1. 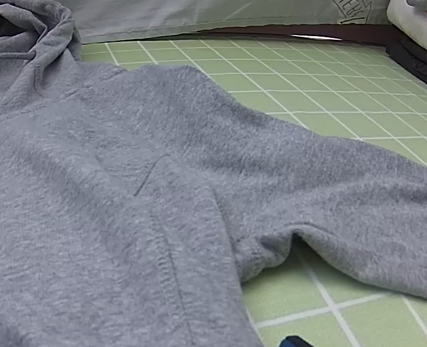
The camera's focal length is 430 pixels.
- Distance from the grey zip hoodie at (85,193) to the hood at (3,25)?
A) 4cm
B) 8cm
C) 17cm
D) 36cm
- D
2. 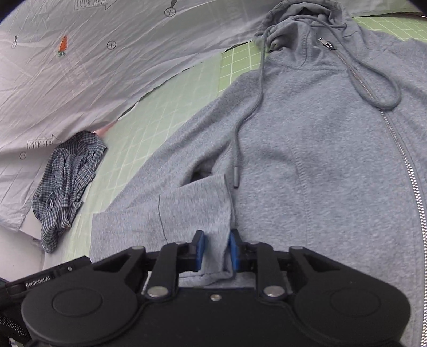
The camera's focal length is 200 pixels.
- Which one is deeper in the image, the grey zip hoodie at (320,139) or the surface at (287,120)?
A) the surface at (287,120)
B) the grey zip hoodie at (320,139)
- A
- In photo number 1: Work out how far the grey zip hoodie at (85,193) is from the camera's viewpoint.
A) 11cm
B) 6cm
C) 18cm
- C
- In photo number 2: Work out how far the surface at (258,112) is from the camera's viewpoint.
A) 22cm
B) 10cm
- A
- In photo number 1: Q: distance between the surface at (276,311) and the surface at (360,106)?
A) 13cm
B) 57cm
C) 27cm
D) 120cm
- C
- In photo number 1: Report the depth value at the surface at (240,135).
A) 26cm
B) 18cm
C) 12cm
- A
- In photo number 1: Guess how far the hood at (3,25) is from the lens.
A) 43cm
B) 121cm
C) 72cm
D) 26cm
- A
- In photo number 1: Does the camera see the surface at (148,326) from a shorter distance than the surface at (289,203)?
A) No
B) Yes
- B
